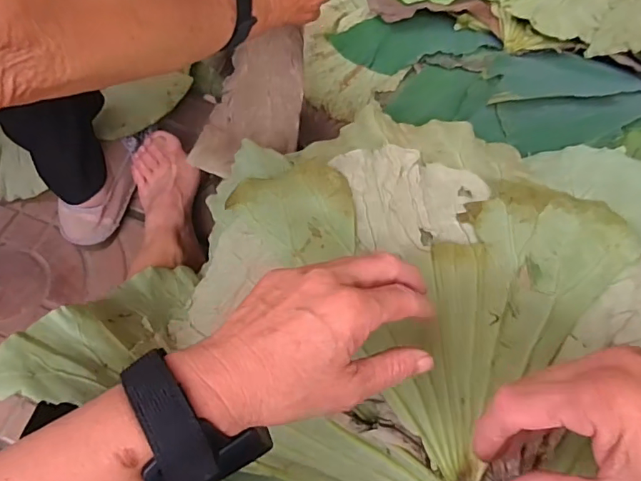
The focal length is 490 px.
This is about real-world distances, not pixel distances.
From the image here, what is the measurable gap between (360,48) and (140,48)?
1.690 feet

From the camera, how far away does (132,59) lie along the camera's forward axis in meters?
0.291

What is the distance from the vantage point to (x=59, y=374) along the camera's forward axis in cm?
32.5

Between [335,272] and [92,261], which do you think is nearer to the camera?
[335,272]

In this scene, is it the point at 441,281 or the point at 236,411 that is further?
the point at 441,281

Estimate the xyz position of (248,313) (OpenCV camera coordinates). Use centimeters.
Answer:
(-3.9, 3.9, 26.0)

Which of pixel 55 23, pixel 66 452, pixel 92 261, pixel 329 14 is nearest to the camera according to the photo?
pixel 66 452

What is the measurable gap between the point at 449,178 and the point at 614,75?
0.890ft

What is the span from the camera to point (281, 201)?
16.87 inches

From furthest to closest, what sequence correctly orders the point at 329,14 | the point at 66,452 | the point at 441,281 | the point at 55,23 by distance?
the point at 329,14
the point at 441,281
the point at 55,23
the point at 66,452

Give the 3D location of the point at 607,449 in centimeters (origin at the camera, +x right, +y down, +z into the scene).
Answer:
(12.2, 8.9, 22.0)

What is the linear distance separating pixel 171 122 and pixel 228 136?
0.650 feet

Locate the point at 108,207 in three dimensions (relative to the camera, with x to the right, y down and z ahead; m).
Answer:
(-0.269, -0.042, 0.605)

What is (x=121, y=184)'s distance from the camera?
62.5cm

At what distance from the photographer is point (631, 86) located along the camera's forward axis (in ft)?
1.836

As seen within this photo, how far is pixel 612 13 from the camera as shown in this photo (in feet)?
2.077

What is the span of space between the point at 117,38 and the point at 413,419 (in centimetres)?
29.5

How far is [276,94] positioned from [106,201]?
0.823ft

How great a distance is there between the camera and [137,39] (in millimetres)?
287

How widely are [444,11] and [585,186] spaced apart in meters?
0.343

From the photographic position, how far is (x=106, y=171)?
1.976ft

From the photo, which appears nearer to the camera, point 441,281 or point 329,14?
point 441,281

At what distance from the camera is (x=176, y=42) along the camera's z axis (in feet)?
1.035
